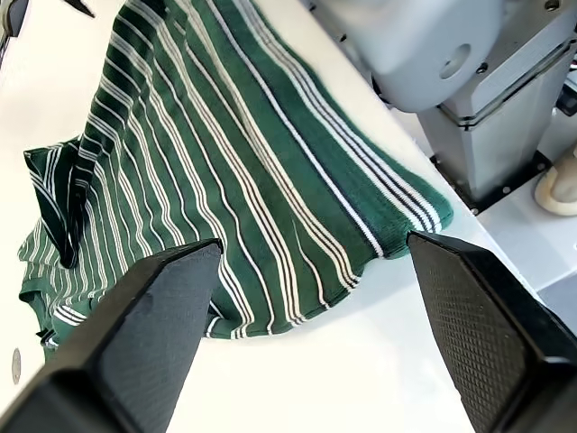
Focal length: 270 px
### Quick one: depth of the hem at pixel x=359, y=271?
13.5 centimeters.

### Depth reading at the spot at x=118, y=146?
30.8 centimeters.

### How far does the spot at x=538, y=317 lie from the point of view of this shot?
5.2 centimeters.

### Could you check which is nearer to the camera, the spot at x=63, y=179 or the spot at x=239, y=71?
The spot at x=239, y=71.

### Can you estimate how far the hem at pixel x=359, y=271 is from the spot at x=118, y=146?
31.1 centimeters.

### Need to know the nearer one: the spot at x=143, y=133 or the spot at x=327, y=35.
The spot at x=327, y=35.

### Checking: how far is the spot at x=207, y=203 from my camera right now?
21.0 centimeters.

